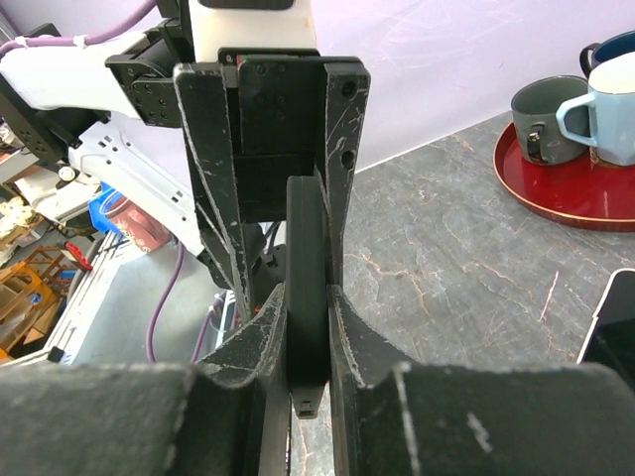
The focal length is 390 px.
The phone seen at (307, 259) vs the spot at pixel (152, 227): is the first one farther from the camera?
no
depth of the white-edged flat slab seen at (610, 321)
It's 359 mm away.
I want to know how far the spot at pixel (215, 100) is from the camera.
Estimated at 164 mm.
Work out how far the spot at pixel (623, 265) is from the camera's viewpoint.
Approximately 399 mm.
